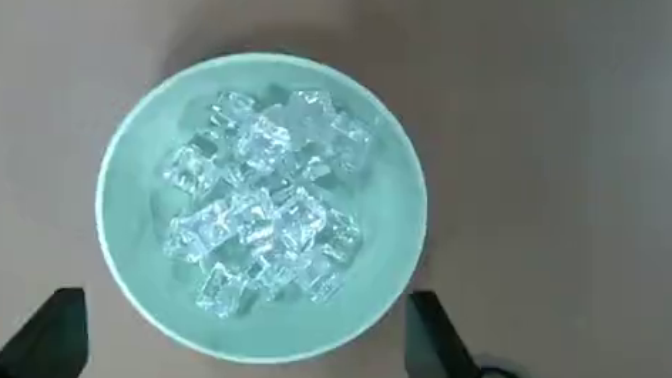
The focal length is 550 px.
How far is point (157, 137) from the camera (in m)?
0.239
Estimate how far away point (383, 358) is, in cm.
29.8
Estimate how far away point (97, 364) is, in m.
0.299
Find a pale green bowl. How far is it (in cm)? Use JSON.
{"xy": [281, 333], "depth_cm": 25.4}
